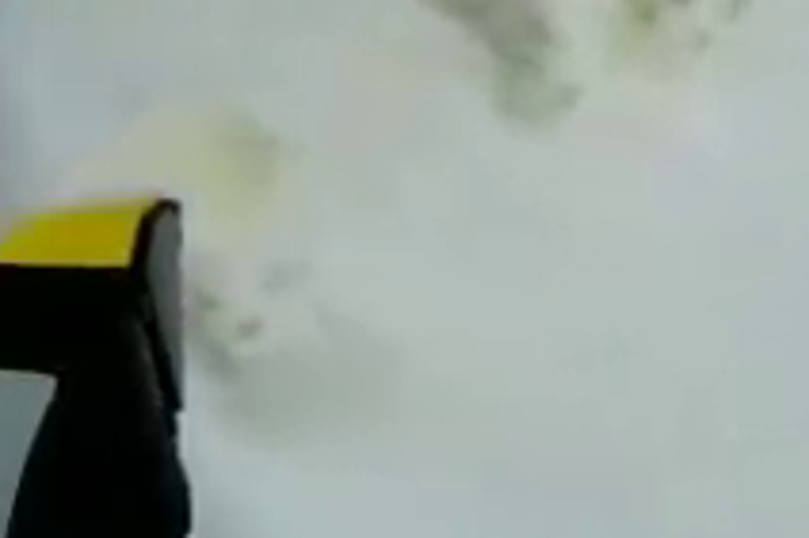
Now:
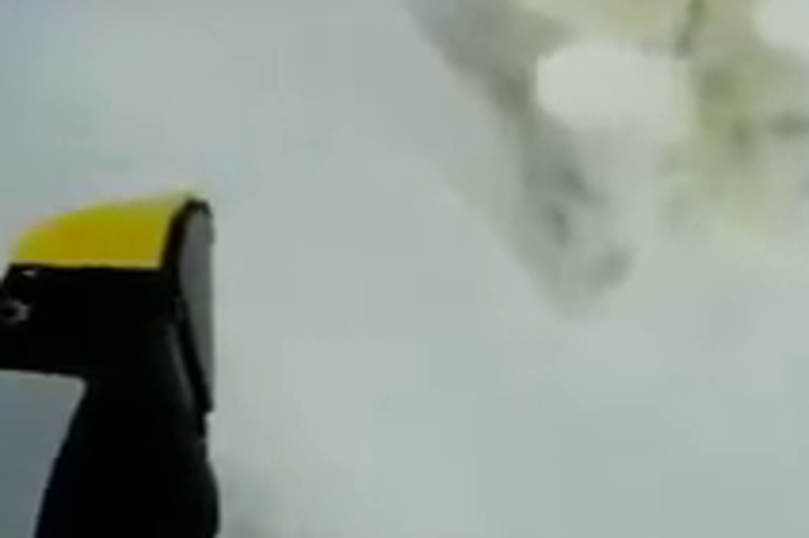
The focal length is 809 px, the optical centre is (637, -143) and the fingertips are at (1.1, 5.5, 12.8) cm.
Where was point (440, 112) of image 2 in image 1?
[403, 71]
